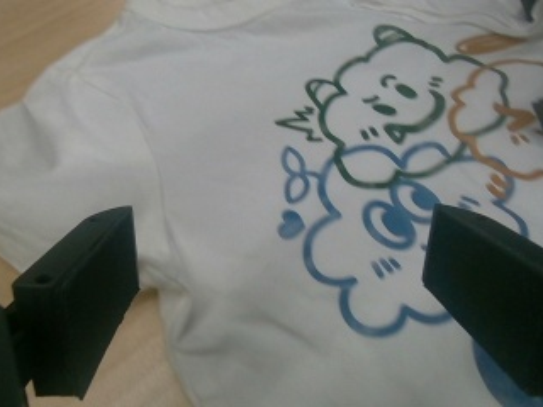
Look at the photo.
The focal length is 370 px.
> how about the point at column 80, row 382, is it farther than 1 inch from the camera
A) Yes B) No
A
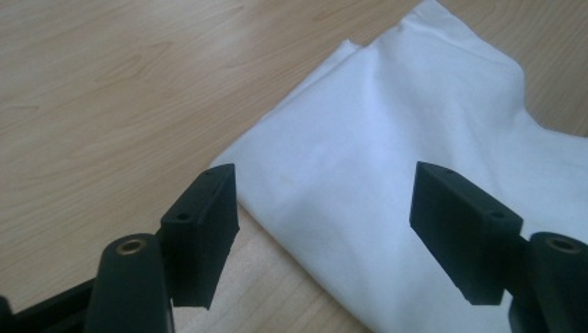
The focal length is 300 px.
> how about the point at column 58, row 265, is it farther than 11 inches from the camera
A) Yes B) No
B
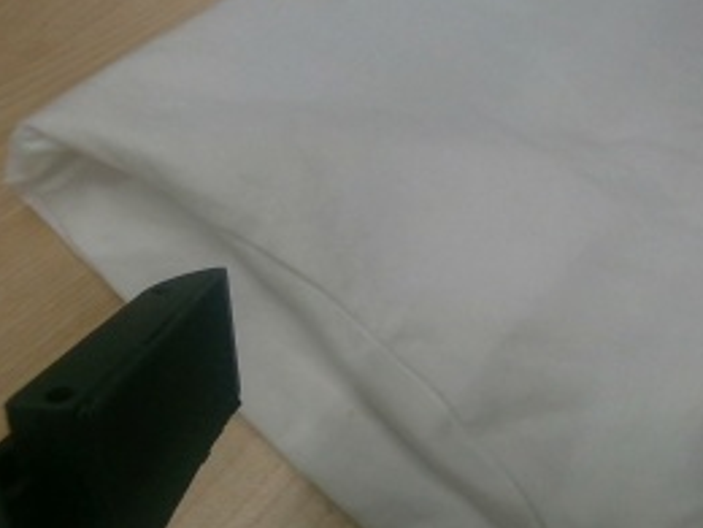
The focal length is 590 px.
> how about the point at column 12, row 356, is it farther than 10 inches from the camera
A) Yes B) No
B
